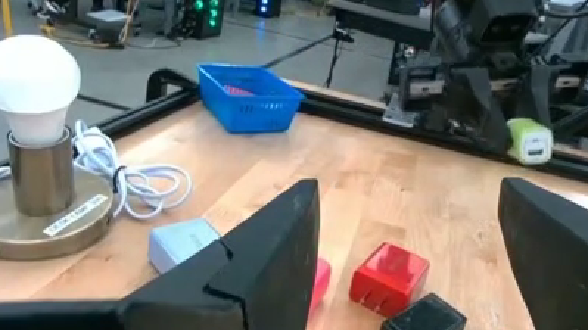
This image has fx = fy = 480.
Input: State the lateral offset of the charger with respect to the gripper tips.
1: left by 12.1 cm 2: right by 12.1 cm
Output: 2
Input: Along the line the hand is pointing, how far ahead of the fingertips does the charger lie?
1: 25.0 cm 2: 38.1 cm 3: 88.3 cm 4: 58.0 cm
Output: 1
